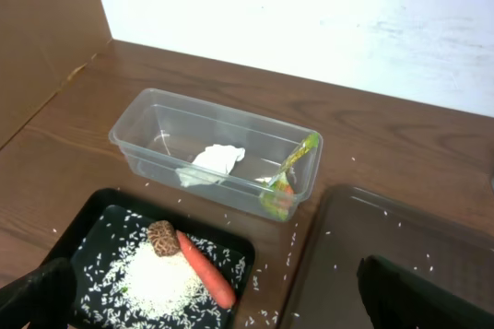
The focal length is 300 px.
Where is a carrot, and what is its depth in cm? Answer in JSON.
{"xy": [217, 286], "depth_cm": 39.8}
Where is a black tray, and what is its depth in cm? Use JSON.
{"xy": [86, 240], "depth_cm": 45.9}
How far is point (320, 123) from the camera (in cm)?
60.9
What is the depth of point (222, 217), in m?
0.489
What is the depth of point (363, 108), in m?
0.635
